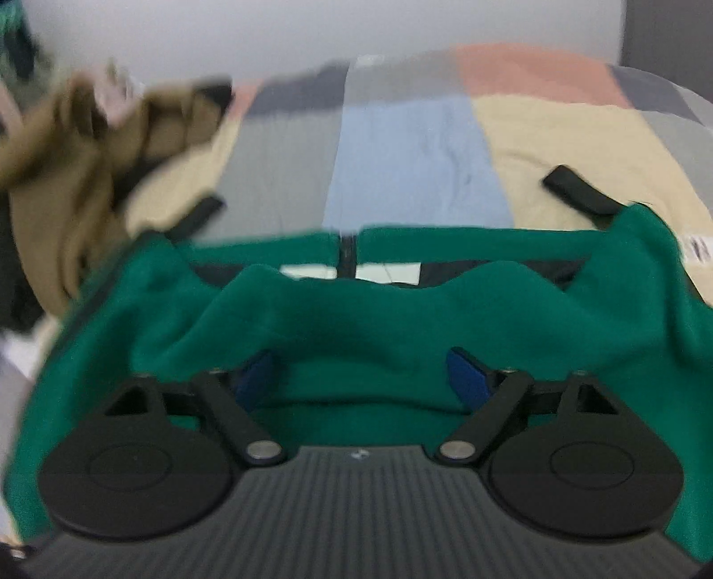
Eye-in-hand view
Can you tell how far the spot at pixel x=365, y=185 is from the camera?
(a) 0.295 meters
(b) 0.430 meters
a
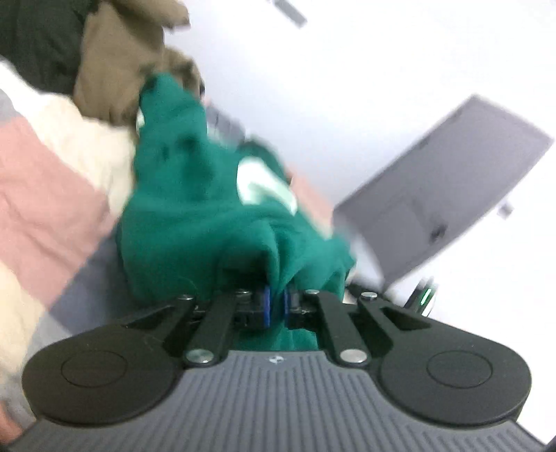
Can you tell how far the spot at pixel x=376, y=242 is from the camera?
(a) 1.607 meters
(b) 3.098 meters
a
